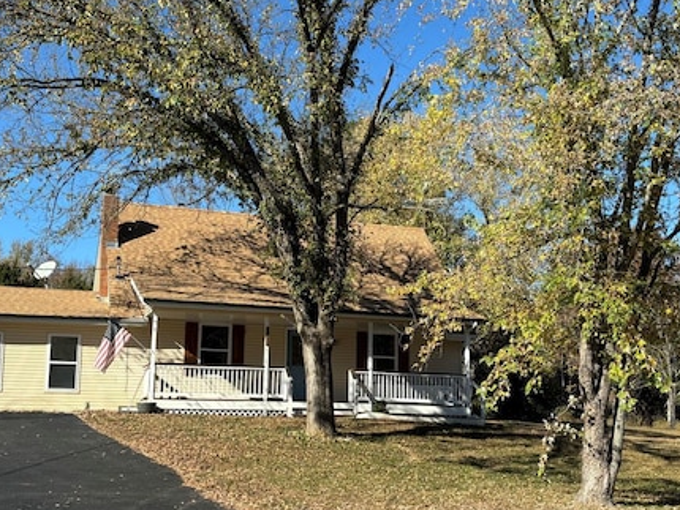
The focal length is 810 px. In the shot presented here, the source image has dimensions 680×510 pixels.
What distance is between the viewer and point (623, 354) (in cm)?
999

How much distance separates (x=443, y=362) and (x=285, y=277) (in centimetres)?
990

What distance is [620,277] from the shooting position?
1028 centimetres

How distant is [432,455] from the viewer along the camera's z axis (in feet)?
53.7

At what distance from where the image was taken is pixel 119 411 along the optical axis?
854 inches

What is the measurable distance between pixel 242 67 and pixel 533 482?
29.4 feet

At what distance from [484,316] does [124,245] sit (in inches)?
554

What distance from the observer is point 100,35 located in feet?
46.1

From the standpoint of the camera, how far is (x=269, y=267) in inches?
728

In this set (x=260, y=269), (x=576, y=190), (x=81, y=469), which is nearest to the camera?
(x=576, y=190)

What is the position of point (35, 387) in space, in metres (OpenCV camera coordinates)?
(-8.61, 3.76, 22.79)

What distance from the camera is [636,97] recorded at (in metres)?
9.69

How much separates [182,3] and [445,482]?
31.7ft

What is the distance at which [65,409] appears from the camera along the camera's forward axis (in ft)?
75.1

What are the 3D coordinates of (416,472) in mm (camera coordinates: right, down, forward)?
(1338, 3810, 14038)

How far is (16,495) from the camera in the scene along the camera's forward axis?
32.8ft

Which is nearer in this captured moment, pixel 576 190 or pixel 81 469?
pixel 576 190

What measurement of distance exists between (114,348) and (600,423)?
13.2 m

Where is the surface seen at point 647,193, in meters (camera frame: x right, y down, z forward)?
(4.04, -0.81, 10.74)

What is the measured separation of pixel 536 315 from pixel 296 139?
26.4 ft

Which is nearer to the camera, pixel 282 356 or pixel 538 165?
pixel 538 165

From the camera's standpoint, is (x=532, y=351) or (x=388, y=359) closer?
(x=532, y=351)

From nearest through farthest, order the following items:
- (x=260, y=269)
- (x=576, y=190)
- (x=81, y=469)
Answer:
(x=576, y=190)
(x=81, y=469)
(x=260, y=269)
